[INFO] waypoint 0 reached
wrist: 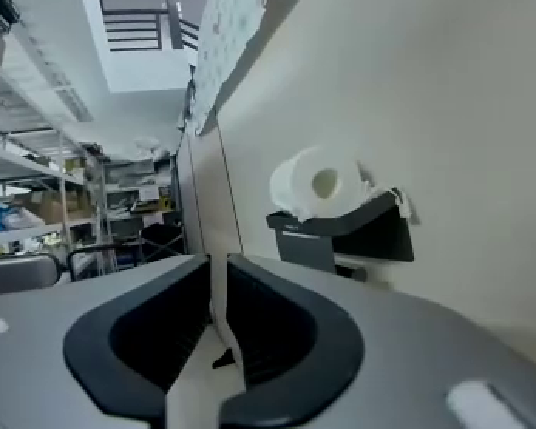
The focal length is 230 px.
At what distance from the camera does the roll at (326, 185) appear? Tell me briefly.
Around 29.8 cm.
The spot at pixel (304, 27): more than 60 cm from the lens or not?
No
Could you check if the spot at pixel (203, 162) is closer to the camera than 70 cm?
No
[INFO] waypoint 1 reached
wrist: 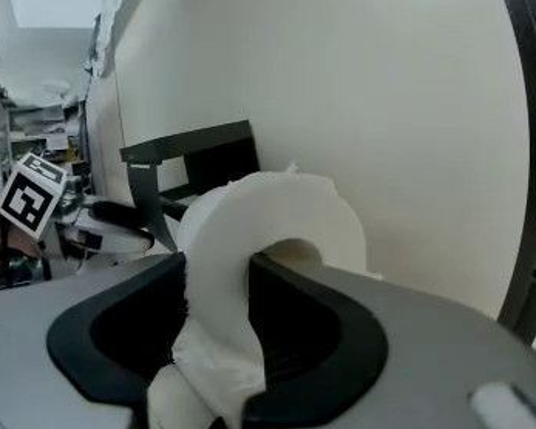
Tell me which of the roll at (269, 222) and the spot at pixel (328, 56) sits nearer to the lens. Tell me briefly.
the roll at (269, 222)
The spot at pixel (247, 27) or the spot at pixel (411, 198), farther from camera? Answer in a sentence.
The spot at pixel (247, 27) is further away.
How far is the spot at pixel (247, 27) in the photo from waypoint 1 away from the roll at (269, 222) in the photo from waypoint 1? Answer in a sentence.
It comes to 20.1 cm.
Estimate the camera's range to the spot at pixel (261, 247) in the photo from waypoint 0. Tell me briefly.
Depth: 72.3 cm.
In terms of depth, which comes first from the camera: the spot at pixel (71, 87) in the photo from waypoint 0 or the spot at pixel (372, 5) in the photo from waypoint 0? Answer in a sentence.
The spot at pixel (372, 5) in the photo from waypoint 0 sits closer.
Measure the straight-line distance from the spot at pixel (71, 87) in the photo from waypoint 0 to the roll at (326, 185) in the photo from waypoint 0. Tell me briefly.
Around 337.8 cm, point to point.
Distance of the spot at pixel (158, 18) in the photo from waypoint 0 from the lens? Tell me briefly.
Approximately 247.7 cm.
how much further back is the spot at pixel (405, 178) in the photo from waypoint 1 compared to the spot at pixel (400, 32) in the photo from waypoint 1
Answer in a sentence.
My estimate is 3.9 cm.
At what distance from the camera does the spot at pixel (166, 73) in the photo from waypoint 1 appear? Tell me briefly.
Roughly 32.7 cm.
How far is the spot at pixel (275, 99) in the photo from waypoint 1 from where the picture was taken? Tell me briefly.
Estimated at 19.8 cm.
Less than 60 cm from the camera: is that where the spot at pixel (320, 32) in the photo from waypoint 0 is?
Yes
